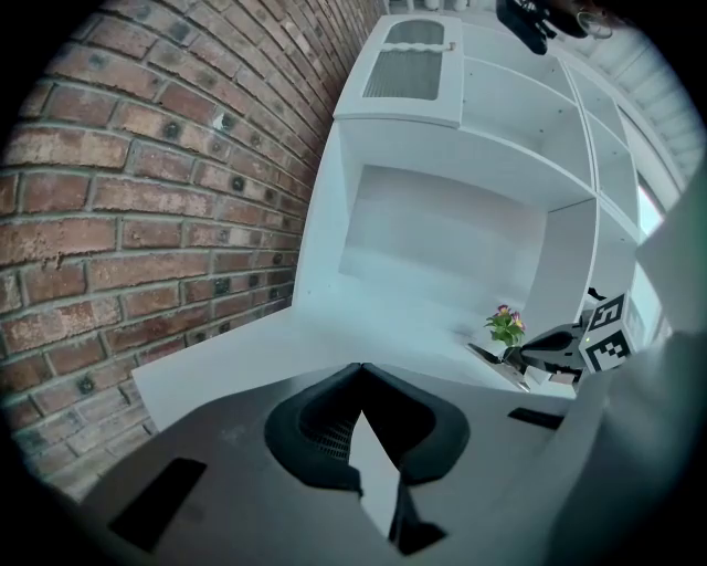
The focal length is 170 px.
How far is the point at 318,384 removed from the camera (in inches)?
3.10

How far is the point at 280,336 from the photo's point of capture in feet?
0.943

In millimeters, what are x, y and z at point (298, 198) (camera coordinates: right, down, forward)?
(-188, -275, 491)

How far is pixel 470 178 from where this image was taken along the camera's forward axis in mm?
412

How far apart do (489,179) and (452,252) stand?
28.1 cm

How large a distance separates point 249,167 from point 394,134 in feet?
1.169

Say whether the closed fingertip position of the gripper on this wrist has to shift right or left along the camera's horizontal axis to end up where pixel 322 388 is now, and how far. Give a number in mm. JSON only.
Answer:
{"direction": "left", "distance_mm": 25}

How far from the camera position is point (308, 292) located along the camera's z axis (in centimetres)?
46.0

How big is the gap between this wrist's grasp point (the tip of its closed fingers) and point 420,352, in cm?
29.6

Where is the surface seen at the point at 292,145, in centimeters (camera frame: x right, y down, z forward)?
(-18.1, -38.7, 37.3)

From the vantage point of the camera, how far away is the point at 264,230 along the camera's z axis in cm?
40.8

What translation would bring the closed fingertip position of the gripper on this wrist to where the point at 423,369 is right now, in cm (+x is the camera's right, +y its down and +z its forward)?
(12.1, 11.4, 18.0)

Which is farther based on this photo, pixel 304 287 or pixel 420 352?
pixel 304 287

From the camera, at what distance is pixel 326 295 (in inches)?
21.79

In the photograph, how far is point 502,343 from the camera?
32.6cm

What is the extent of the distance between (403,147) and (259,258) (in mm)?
503

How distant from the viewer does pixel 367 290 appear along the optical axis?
1.923ft

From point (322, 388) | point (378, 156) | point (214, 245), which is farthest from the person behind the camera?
point (378, 156)

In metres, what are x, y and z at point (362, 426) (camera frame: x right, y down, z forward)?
(0.007, 0.165, 0.159)

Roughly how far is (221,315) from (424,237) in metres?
0.689

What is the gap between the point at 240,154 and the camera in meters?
0.259

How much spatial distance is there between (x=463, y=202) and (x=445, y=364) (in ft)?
1.837

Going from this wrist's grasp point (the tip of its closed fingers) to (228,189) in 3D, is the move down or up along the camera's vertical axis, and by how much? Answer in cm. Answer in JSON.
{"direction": "up", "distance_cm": 25.0}

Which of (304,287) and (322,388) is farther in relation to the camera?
(304,287)

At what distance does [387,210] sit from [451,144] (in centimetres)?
33.8

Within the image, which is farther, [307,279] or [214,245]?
[307,279]

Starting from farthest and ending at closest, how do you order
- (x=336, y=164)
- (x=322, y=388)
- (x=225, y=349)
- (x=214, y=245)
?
1. (x=336, y=164)
2. (x=214, y=245)
3. (x=225, y=349)
4. (x=322, y=388)
